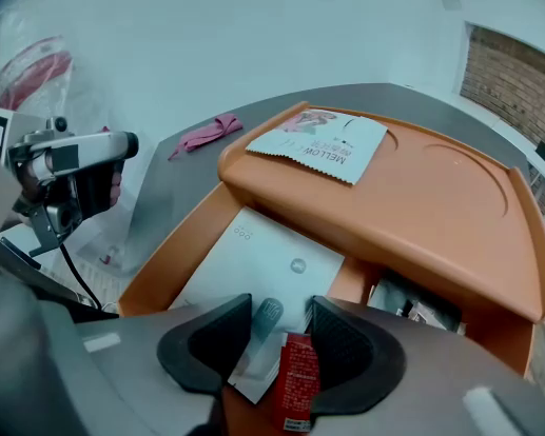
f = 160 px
Input: Which one is more distant from the lens: the point at [286, 255] or the point at [158, 97]?
Output: the point at [158, 97]
Input: Say how far the pale sachet at [261, 340] is from the point at [419, 291]. No need to be exact.
Output: 11 centimetres
Input: Which one is more in the foreground, the point at [208, 260] or the point at [419, 291]?
Output: the point at [419, 291]
Input: How far away from the viewer does the pale sachet at [261, 340] sit? No need to be exact.
Output: 10 centimetres
Input: How far is the point at [286, 255] away from the point at [209, 132]? No need to be exact.
Output: 36 centimetres
